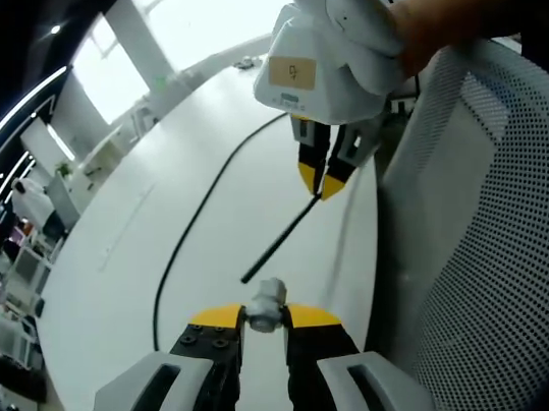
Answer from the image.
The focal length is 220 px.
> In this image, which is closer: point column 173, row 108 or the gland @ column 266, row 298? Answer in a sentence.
Depth-wise, of point column 173, row 108 and the gland @ column 266, row 298, the nearer is the gland @ column 266, row 298.
